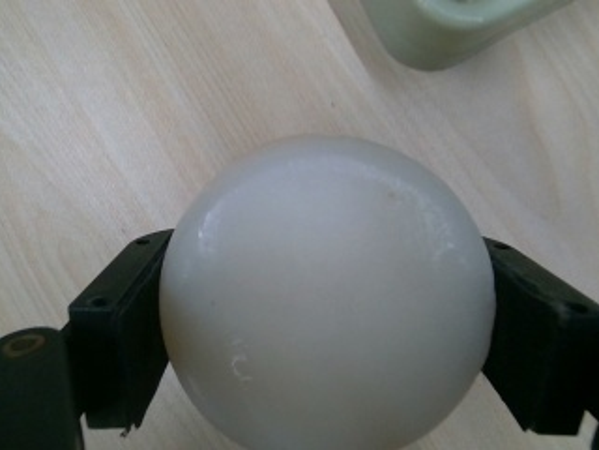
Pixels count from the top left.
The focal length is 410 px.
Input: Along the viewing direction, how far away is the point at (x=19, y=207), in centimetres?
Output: 15.2
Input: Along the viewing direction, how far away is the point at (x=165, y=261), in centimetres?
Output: 7.8
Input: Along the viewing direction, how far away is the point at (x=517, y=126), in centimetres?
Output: 15.8
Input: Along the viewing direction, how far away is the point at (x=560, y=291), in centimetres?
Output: 7.3
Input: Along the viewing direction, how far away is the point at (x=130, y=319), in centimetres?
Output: 6.8
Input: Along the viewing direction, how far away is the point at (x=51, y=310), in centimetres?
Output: 15.5
